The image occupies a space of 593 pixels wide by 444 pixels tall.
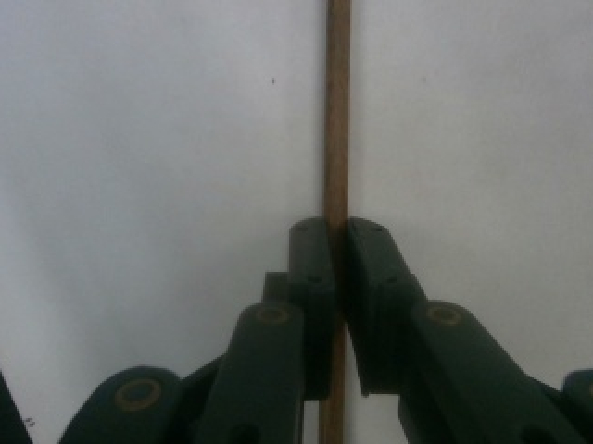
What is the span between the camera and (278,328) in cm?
6.4

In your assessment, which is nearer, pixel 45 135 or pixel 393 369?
pixel 393 369

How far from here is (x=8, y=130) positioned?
0.113 meters

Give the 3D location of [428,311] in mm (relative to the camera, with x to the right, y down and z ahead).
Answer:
(23, 15, 68)

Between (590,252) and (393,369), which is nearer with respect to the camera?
(393,369)

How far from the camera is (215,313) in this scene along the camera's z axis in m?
0.116

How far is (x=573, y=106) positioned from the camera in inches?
4.19

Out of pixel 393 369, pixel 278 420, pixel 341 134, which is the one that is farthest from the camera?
pixel 341 134

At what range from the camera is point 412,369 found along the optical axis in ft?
0.214

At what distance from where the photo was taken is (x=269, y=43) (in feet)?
0.354

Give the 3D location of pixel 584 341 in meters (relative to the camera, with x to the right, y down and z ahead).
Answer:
(0.081, 0.034, 0.112)

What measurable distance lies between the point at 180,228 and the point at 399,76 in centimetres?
7.3

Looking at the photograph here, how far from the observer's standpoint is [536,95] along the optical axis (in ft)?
0.349

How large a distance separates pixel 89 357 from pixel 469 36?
14.0 cm

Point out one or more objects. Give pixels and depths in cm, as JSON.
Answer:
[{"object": "stick", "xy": [336, 111], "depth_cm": 10.8}, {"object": "white table", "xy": [91, 139], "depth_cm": 11.2}]

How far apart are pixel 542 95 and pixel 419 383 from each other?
87 mm

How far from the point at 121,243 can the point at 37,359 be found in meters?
0.044

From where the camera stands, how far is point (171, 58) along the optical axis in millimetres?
109
